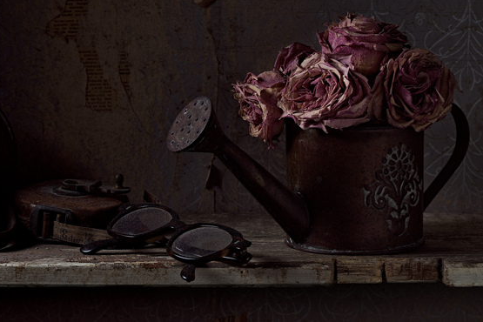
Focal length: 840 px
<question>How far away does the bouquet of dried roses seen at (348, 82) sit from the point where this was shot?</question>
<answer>about 25.1 in</answer>
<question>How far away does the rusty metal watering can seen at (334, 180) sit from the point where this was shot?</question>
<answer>about 26.3 in</answer>
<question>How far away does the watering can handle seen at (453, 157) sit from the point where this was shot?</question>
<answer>about 28.0 in</answer>
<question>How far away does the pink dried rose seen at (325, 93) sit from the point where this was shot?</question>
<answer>about 25.5 in</answer>
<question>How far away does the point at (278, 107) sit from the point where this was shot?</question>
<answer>about 27.0 in</answer>
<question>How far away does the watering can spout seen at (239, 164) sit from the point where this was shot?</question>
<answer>about 26.3 in</answer>
